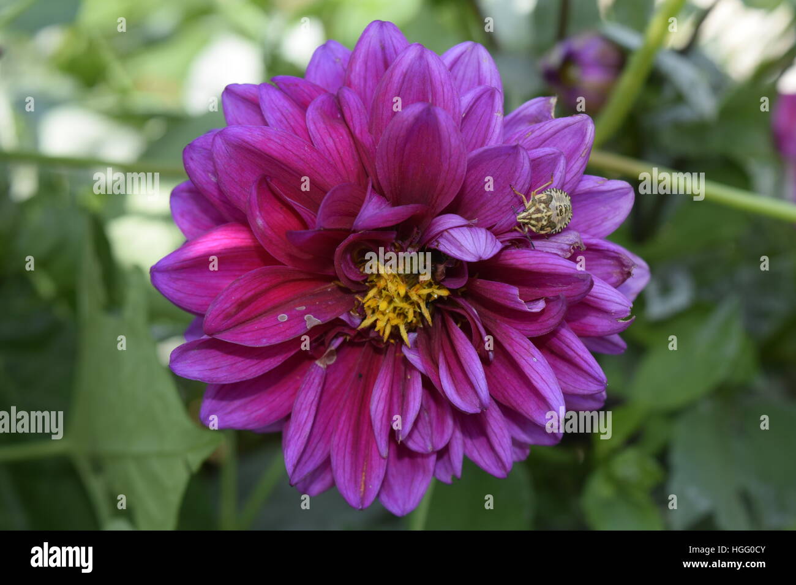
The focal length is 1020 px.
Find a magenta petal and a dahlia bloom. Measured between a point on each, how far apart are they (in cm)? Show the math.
Magenta petal: at (358, 436), depth ~ 21.3 cm
Dahlia bloom: at (394, 327), depth ~ 21.9 cm
Difference in the image plane ~ 2.4 cm
Depth difference = 21.9 - 21.3 = 0.6 cm
Distance = sqrt(difference in the image plane**2 + depth difference**2) = sqrt(2.4**2 + 0.6**2) = 2.5 cm
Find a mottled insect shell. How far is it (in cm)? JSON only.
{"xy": [546, 212], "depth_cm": 19.7}
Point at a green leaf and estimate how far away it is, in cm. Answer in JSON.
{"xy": [130, 410], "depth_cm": 25.4}
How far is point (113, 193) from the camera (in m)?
0.33
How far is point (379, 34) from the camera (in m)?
0.21
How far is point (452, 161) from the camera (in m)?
0.20
